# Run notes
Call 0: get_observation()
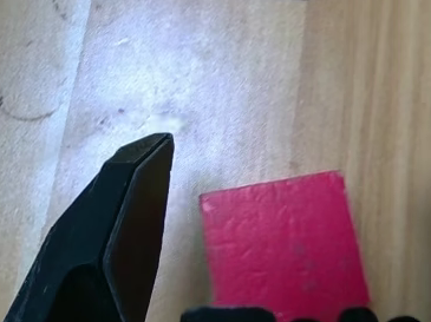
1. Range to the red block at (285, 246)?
11.5 cm.
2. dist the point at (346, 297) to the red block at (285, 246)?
1.9 cm.
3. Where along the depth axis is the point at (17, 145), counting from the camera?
16.3 cm.
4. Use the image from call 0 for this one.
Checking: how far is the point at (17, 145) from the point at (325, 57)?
11.2 cm.
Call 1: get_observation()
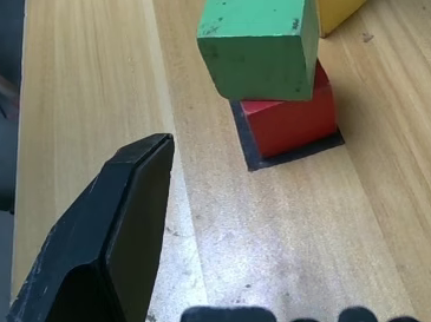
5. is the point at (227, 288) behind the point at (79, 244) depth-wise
Yes.
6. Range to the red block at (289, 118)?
20.7 cm.
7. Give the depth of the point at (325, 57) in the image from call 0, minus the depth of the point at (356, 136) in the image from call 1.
-5.6 cm.
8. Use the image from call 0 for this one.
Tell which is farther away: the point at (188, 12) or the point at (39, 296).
The point at (188, 12).
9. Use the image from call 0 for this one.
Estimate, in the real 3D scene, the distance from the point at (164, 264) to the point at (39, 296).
8.0 cm.
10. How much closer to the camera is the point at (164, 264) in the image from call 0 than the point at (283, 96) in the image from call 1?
4.3 cm.
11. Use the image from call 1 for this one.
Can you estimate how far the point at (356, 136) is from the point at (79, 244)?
16.5 cm.
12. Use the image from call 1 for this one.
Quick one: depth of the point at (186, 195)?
22.7 cm.
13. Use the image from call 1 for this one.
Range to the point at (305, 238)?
20.2 cm.
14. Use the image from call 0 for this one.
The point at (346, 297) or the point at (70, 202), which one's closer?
The point at (346, 297).
